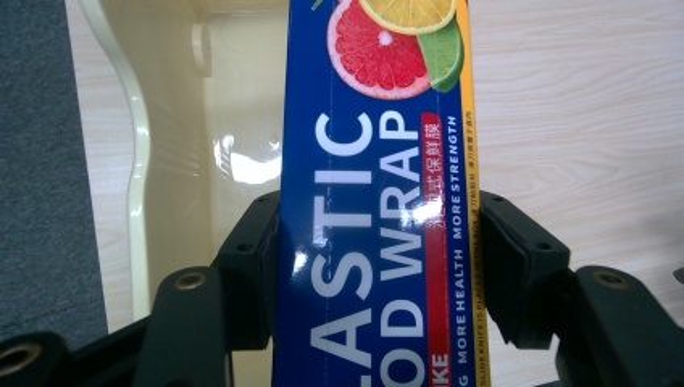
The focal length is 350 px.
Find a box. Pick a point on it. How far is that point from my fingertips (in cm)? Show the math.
Where the fingertips would meet: at (372, 216), depth ≈ 11.4 cm
Box: at (381, 321), depth ≈ 8.3 cm
Ahead = object depth - fingertip depth = 8.3 - 11.4 = -3.1 cm
Right of the fingertips ≈ 0.0 cm
Down from the fingertips ≈ 2.3 cm
Total distance = √(ahead² + right² + down²) = √((-3.1)² + 0.0² + 2.3²) = 3.9 cm
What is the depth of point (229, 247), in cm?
7.2
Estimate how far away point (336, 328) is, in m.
0.083
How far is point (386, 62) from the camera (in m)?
0.097
